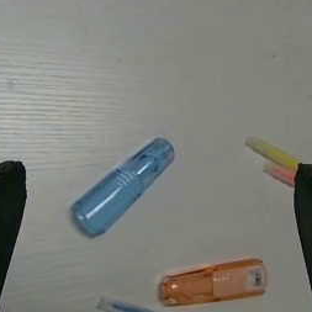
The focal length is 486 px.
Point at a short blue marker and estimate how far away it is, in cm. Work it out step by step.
Pixel: (123, 188)
Opposite edges: (79, 228), (166, 141)
Size in pixels = sqrt((166 - 79)^2 + (228 - 141)^2) = 123 px
Physical size ≈ 8.7 cm
Distance from the camera = focal length * physical size / size in pixels = 486 * 8.7 / 123 = 34.4 cm
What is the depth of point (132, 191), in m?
0.331
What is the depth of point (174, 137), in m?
0.365
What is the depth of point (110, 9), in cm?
35.8
